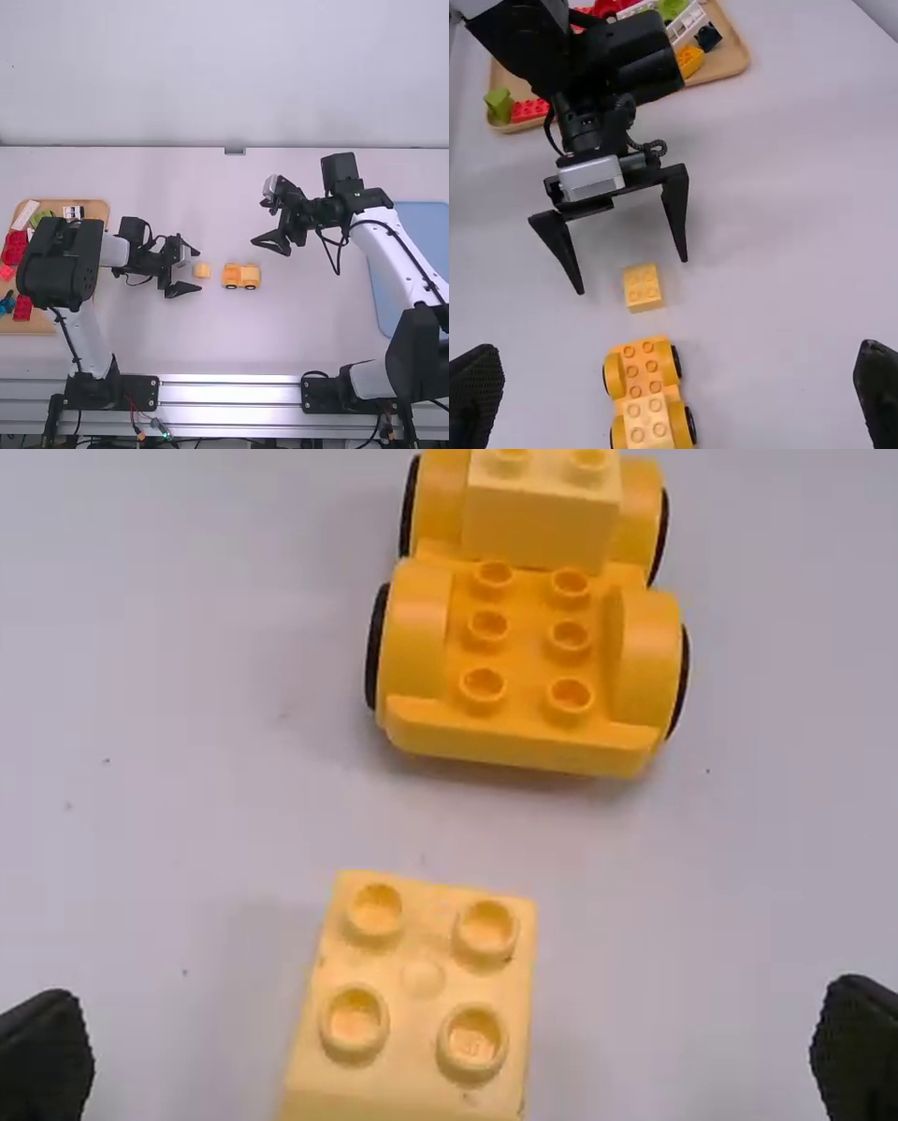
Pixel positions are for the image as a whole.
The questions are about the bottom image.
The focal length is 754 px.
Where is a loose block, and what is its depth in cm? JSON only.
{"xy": [404, 1114], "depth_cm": 9.3}
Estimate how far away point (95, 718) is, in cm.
15.4
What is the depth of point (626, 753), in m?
0.137
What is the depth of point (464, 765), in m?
0.155
